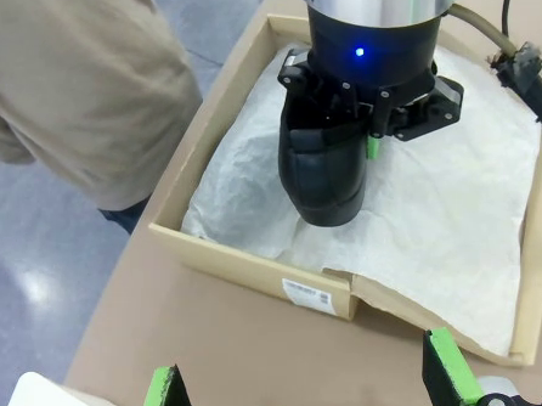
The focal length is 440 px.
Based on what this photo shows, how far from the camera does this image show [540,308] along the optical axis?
1.341ft

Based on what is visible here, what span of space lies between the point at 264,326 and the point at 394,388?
16.1 centimetres

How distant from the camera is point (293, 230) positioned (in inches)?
17.64

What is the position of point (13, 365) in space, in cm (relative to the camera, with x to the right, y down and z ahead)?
(-97.9, 59.7, 138.9)

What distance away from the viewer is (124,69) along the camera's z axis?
0.563 meters

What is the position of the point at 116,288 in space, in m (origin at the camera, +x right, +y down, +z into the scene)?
(-0.198, 0.107, 0.527)

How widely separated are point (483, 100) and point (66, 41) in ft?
1.601

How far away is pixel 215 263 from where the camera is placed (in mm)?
459

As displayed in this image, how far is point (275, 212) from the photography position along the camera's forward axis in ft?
1.483

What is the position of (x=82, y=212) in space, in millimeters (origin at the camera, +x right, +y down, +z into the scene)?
(-757, 28, 1652)

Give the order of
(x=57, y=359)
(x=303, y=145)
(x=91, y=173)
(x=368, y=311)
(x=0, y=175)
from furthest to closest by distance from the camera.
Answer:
(x=0, y=175) > (x=57, y=359) > (x=91, y=173) > (x=368, y=311) > (x=303, y=145)

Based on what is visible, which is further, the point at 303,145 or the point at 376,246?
the point at 376,246

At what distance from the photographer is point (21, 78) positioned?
1.508ft

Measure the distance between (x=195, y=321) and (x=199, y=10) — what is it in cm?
199.7

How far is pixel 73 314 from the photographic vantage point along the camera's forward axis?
145.7cm

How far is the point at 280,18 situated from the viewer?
548 millimetres

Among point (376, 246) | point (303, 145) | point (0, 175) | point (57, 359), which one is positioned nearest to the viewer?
point (303, 145)

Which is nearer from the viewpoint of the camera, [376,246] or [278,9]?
[376,246]

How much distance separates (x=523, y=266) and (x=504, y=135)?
6.13 inches

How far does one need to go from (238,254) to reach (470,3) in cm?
64.0

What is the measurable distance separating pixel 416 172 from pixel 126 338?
381 millimetres

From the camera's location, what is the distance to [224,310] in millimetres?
497

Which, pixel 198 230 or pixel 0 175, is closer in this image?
pixel 198 230
